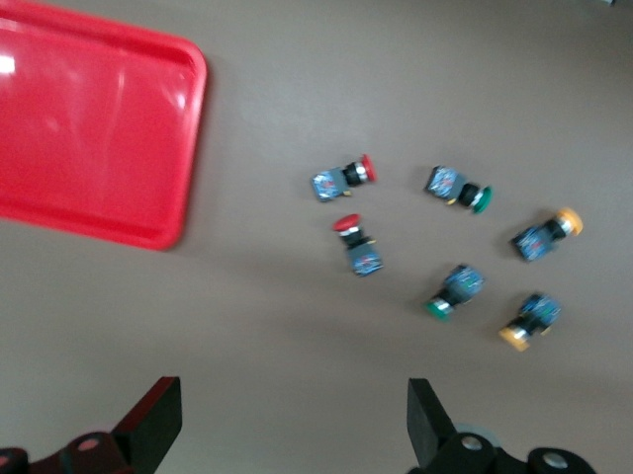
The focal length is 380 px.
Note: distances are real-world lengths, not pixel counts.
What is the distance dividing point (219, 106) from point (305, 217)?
183mm

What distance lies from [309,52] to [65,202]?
1.243ft

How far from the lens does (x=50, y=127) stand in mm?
496

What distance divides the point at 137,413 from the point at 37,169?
1.707 feet

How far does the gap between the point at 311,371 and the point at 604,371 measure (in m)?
0.429

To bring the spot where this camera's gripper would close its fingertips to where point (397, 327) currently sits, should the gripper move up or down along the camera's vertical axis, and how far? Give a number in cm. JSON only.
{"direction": "down", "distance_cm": 6.0}

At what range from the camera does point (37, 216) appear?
19.08 inches

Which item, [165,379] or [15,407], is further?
[15,407]

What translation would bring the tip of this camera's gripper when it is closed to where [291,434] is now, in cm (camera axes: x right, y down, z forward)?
(-3.2, 22.3, 40.0)

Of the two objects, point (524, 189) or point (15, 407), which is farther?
point (15, 407)

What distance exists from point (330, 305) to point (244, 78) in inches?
12.74

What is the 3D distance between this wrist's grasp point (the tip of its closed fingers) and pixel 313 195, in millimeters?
372

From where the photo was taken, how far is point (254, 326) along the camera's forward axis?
540 mm

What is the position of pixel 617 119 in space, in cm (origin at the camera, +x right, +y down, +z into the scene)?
(39.4, -16.1, 50.3)

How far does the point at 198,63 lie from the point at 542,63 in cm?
43.7

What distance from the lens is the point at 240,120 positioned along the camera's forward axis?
0.499 metres

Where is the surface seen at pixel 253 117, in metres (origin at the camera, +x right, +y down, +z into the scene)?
(-0.086, -0.162, 0.499)

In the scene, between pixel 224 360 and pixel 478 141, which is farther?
pixel 224 360

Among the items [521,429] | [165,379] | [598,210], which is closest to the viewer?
[165,379]

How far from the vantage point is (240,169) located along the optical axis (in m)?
0.508

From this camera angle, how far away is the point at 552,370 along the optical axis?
55.5 centimetres

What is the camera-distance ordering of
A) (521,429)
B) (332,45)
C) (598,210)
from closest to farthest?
1. (332,45)
2. (598,210)
3. (521,429)

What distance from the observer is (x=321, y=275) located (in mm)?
531

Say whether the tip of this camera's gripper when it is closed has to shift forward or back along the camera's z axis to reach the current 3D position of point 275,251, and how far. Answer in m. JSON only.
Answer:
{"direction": "forward", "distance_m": 0.361}

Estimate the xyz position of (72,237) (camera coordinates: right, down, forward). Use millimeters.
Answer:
(-337, -5, 518)

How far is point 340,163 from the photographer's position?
0.510 m

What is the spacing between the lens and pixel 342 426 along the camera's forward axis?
22.19 inches
